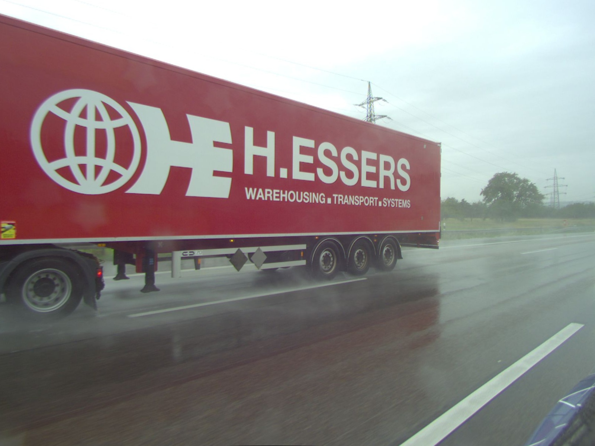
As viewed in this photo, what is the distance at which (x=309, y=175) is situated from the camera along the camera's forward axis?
8.43 m

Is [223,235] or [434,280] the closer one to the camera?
[223,235]

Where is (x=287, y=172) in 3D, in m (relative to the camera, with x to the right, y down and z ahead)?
(-0.22, -1.05, 7.95)

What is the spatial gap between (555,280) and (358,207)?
5075mm

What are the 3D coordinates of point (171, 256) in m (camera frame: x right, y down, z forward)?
(-3.02, 0.77, 8.69)

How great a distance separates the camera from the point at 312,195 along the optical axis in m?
8.49

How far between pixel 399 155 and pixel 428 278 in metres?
3.66

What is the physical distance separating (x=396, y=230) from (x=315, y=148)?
387 cm

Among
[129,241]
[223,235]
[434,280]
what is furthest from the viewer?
[434,280]

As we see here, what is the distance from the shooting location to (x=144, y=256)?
7.88 metres

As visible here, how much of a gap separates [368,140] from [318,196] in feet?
7.98

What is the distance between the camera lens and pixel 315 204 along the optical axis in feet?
27.7

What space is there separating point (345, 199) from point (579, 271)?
24.9ft

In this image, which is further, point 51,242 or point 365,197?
point 365,197

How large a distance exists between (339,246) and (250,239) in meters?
2.78

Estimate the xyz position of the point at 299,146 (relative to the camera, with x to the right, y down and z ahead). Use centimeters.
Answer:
(4, -165, 820)

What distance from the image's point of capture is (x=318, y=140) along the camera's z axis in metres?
8.61

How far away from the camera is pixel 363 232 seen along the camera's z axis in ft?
32.0

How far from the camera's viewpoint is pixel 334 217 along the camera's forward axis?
9.00 metres

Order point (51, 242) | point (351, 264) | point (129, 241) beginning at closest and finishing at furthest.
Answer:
point (51, 242) → point (129, 241) → point (351, 264)

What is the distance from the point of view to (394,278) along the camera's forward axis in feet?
29.1

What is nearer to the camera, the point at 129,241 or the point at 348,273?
the point at 129,241

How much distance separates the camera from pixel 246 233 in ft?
23.6
